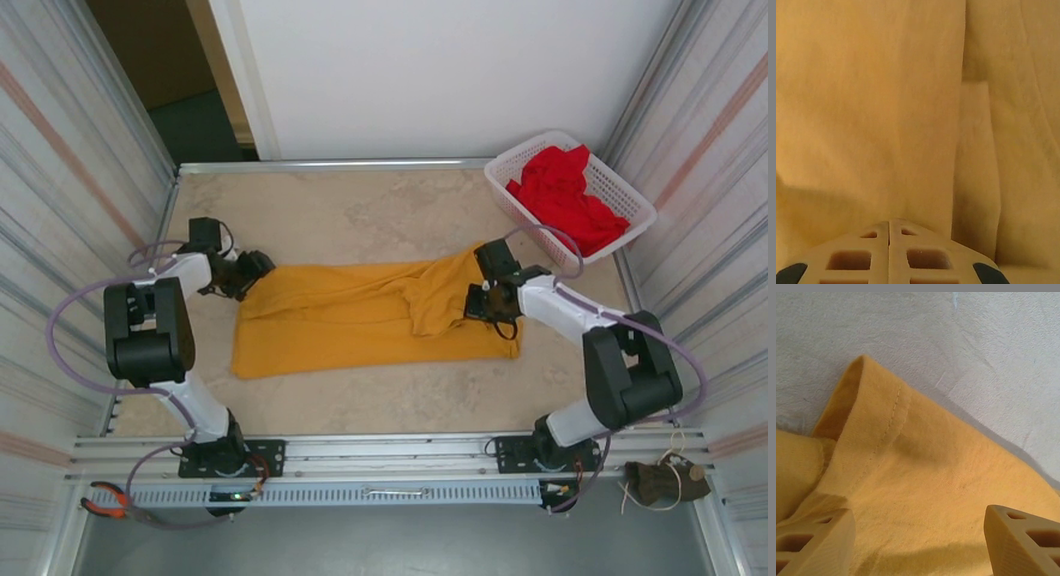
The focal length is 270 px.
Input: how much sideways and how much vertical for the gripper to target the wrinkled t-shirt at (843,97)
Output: Left: 0.019 m; up: 0.039 m
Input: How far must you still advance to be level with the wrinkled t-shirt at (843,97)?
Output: About 0.032 m
